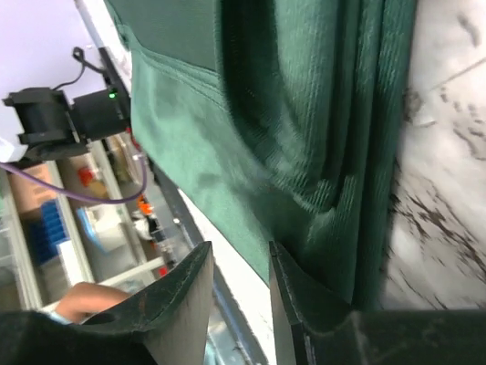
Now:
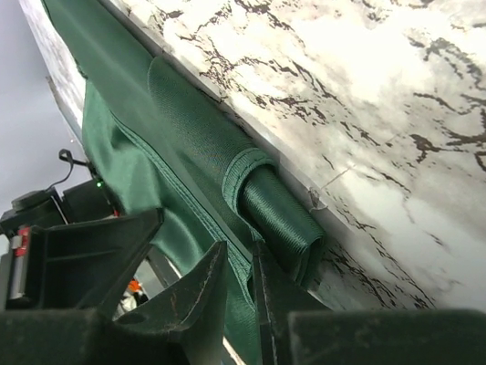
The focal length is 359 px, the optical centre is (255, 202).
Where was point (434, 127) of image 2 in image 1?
out of view
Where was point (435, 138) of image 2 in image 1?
out of view
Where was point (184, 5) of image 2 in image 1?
out of view
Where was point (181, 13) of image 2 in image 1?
out of view
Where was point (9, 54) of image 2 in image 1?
out of view
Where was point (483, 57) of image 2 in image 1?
out of view
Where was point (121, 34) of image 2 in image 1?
out of view
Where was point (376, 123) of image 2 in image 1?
out of view
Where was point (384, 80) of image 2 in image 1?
out of view
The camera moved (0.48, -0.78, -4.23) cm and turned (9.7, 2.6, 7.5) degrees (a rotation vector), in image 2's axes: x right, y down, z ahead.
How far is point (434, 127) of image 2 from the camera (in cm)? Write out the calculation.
In image 1: out of view, so can't triangulate
Depth by eye ≈ 6.6 cm
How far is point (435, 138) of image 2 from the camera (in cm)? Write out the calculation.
In image 1: out of view, so can't triangulate
Depth by eye ≈ 6.7 cm
